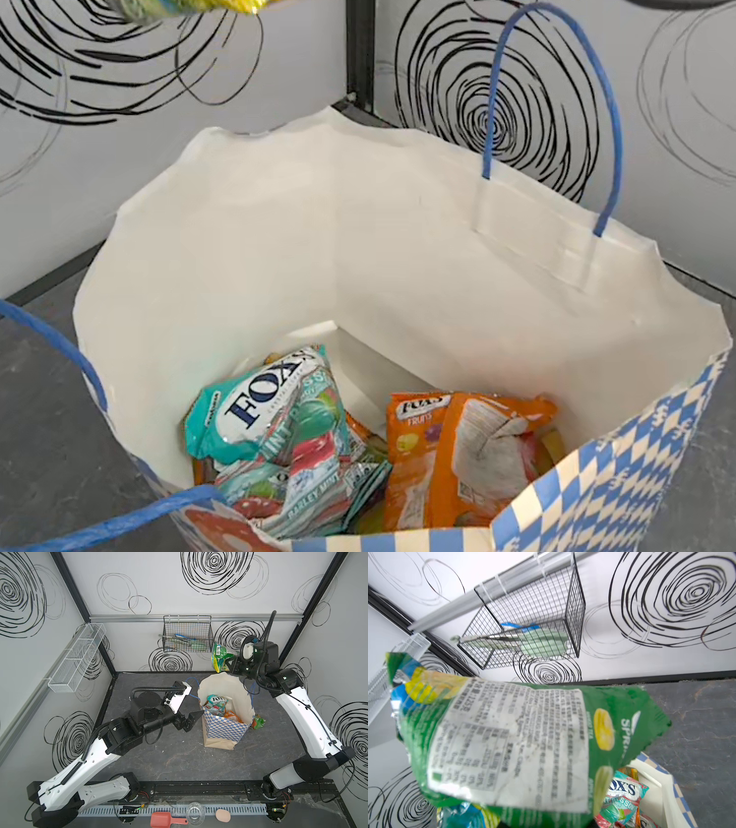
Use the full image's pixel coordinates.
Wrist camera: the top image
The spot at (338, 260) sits 0.495 m from the camera.
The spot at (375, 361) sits 0.558 m from the camera.
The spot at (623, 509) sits 0.323 m from the camera.
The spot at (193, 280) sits 0.425 m from the camera.
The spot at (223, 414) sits 0.478 m from the camera.
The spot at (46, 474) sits 0.568 m from the camera.
